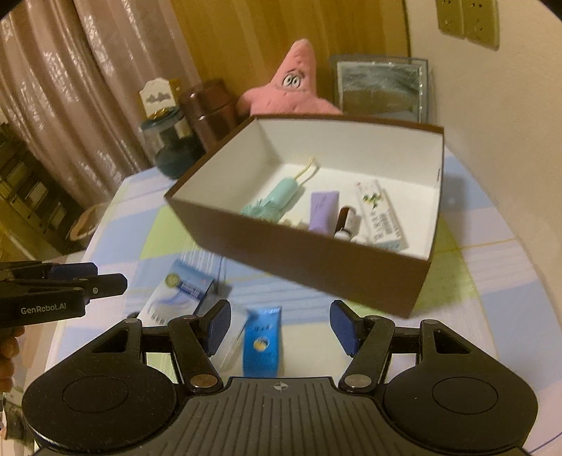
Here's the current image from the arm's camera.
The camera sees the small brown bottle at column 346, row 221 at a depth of 355 mm.
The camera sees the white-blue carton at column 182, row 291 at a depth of 324 mm.
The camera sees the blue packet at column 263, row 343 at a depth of 291 mm.
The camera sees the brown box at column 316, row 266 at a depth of 274 mm.
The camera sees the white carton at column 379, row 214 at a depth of 345 mm.
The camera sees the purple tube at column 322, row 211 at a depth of 385 mm.
